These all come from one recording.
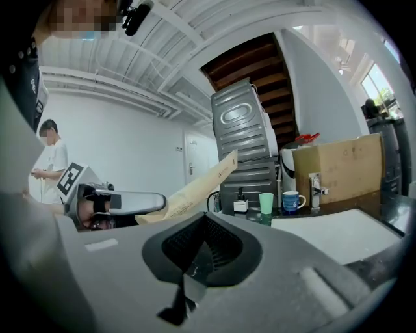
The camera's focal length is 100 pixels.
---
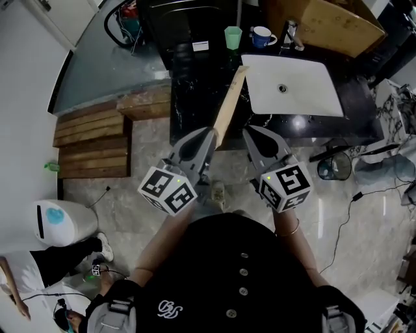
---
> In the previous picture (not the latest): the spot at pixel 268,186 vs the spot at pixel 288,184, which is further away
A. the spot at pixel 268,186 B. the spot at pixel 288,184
B
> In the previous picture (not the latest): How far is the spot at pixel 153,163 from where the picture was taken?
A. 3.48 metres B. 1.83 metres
B
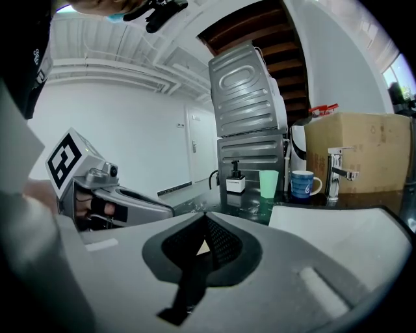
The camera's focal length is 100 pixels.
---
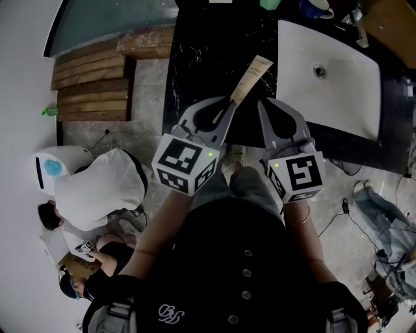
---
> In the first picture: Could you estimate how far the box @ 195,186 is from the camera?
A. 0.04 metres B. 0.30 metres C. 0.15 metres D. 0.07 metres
C
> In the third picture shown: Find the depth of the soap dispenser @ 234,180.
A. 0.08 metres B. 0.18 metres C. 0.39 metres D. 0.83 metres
C
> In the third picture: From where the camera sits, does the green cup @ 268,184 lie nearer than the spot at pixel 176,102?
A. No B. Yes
B
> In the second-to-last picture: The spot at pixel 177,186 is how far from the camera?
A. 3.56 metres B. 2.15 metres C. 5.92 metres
B
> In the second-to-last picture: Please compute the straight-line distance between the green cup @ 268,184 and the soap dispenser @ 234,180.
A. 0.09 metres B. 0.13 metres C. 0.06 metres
B
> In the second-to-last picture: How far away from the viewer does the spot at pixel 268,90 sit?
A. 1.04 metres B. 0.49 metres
B
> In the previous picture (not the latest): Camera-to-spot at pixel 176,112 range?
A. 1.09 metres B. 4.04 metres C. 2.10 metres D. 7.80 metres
C
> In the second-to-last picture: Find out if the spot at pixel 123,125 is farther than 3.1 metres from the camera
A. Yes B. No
B
